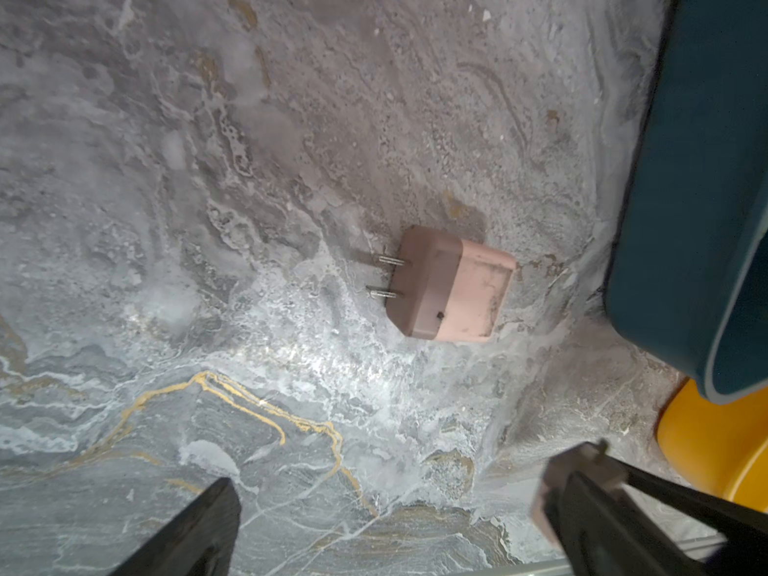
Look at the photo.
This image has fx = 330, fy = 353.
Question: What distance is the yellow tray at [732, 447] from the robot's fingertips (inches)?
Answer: approximately 11.7 inches

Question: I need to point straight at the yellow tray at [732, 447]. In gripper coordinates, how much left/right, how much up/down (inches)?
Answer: right by 9.9 inches, down by 4.6 inches

